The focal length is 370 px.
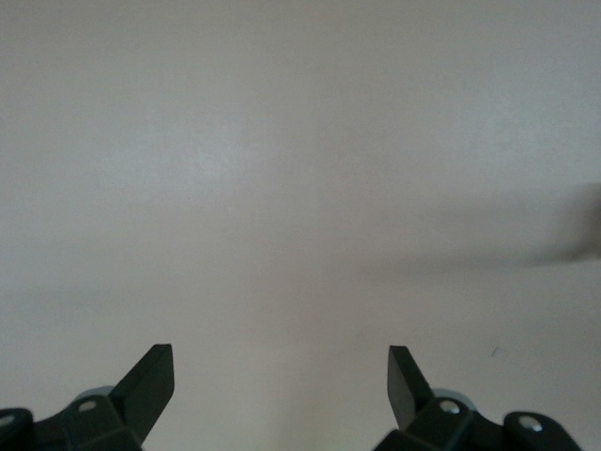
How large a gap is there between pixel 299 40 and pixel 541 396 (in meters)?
0.695

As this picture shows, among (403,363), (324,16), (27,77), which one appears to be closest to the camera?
(403,363)

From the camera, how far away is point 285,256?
0.594 meters

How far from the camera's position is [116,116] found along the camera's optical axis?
0.578m

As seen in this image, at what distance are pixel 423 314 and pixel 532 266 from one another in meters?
0.187

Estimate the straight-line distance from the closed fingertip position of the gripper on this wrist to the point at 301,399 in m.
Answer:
0.517

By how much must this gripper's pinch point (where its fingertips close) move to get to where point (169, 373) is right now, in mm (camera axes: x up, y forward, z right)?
(2, -13, -46)

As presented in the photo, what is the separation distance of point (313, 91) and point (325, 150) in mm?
91

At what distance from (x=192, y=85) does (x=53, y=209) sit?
31.5cm

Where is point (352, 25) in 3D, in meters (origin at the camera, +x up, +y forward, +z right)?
(0.304, 0.540, 0.073)

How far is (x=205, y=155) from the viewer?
0.579 metres

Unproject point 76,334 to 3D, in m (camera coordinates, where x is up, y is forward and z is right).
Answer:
(-0.183, 0.634, -0.399)

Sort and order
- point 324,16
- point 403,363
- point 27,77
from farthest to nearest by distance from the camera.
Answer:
point 27,77, point 324,16, point 403,363

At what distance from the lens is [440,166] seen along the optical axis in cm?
56.1

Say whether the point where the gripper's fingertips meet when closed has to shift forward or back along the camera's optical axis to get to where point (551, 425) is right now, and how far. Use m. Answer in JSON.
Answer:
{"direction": "back", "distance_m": 0.068}

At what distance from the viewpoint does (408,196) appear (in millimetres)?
570

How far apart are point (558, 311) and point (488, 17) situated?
18.38 inches

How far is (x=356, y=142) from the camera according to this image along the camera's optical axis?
56.3 cm

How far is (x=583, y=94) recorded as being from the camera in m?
0.535

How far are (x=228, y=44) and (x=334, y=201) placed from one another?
0.291 meters

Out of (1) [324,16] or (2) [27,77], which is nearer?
(1) [324,16]

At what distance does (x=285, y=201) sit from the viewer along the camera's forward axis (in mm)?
582

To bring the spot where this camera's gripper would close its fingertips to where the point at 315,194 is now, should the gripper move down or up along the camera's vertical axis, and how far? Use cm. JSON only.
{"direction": "up", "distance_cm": 11.8}

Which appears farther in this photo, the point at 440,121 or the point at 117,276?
the point at 117,276

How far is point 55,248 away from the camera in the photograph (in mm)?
614

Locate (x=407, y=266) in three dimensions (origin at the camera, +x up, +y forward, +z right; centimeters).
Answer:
(-5.9, 58.5, 16.7)
